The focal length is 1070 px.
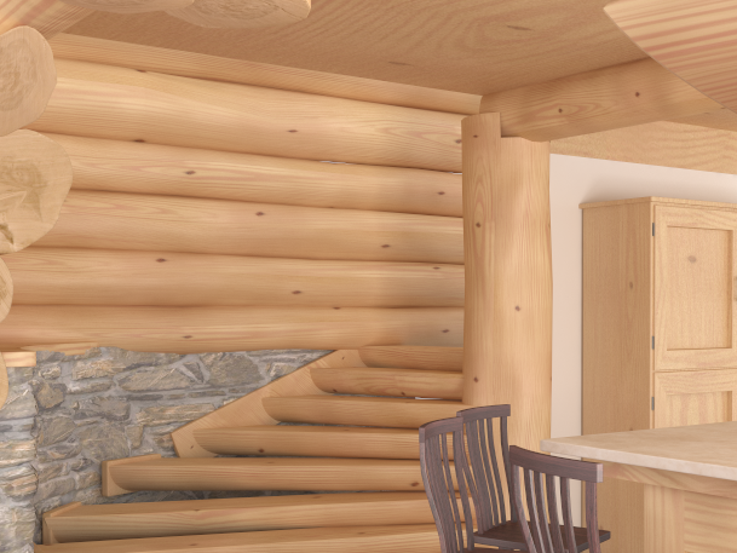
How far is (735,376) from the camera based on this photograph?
709cm

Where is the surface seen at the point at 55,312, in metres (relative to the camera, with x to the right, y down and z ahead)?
(-1.88, 0.22, 6.41)

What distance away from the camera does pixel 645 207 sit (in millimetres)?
6704

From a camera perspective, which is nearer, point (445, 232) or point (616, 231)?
point (616, 231)

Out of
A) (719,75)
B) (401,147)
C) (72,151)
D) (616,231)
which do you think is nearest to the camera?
(719,75)

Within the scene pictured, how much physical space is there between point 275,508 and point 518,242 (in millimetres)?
2164

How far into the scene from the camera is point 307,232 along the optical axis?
7.31 meters

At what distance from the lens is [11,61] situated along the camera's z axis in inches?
161

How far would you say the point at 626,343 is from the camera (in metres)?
6.80

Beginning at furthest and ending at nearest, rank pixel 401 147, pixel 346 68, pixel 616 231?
1. pixel 401 147
2. pixel 616 231
3. pixel 346 68

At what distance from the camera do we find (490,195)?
6.62 m

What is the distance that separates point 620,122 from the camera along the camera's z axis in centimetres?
597

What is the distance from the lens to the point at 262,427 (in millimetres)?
6997

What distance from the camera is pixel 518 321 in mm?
6575

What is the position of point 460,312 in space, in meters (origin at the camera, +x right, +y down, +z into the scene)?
(0.69, 0.28, 8.11)

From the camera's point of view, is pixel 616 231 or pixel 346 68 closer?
pixel 346 68

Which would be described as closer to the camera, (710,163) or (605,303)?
(605,303)

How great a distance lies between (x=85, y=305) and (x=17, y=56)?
2699mm

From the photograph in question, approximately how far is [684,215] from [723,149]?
4.79 ft

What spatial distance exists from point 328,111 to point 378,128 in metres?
0.40

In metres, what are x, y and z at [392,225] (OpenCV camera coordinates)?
(0.17, -0.36, 7.73)

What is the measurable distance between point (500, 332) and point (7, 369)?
295 centimetres

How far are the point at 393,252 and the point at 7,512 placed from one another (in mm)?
3586
